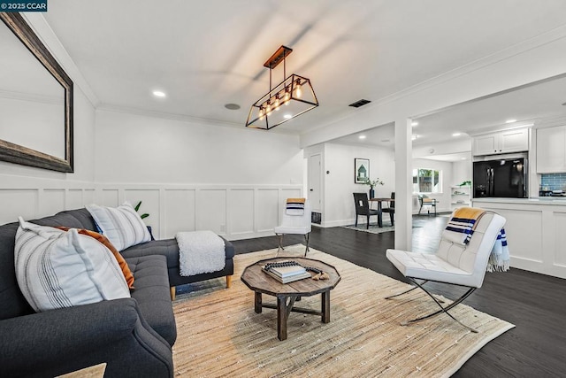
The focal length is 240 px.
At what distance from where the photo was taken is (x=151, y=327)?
1.12m

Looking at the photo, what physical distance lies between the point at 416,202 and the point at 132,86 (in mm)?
9327

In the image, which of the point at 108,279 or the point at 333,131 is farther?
the point at 333,131

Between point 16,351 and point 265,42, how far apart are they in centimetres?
253

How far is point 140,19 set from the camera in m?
1.99

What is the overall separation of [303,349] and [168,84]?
3432 millimetres

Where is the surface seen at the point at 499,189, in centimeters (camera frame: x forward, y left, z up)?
(500, -452, 0)

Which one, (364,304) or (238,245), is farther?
(238,245)

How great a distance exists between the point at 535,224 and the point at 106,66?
217 inches

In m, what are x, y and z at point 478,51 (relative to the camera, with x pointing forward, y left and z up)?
(2.43, -1.99, 1.39)

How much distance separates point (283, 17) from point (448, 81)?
2236 mm

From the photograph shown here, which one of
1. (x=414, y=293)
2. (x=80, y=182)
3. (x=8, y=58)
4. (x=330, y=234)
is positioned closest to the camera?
(x=8, y=58)

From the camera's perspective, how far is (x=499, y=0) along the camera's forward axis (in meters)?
1.78

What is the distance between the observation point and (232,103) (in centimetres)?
392

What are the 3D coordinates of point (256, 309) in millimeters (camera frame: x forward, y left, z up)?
(2072, 226, -1042)

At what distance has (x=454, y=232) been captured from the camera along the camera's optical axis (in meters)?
2.20

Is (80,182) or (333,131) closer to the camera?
(80,182)

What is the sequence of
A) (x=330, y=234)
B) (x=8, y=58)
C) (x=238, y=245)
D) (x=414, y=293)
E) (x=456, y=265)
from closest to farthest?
(x=8, y=58), (x=456, y=265), (x=414, y=293), (x=238, y=245), (x=330, y=234)

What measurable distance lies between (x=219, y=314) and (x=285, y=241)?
110 inches

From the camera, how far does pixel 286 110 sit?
435cm

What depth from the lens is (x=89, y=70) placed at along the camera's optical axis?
2.83 m

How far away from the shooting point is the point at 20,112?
1.70 meters

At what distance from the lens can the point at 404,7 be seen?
1857mm
